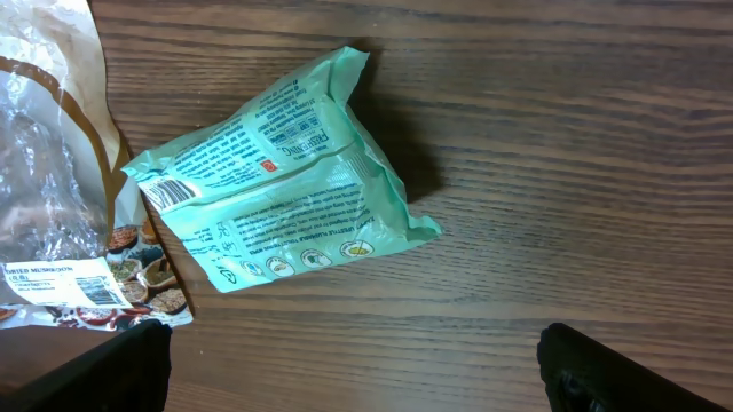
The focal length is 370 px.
Q1. Please state the horizontal and vertical adjustment that aligns the gripper's axis with the pale green packet at column 273, row 188. A rough figure will do.
A1. Left: 3 cm / up: 2 cm

Q2. Does the barcode at column 93, row 286 lie on the left-hand or right-hand side of the gripper?
A2. Left

Q3. Can you tell how far the barcode at column 93, row 286 is from the camera? A rough figure will do.
A3. 19 cm

Q4. Suppose you drive the end effector forward by 10 cm. Would you still come up short of the pale green packet at column 273, row 188? Answer yes or no.
A4. No

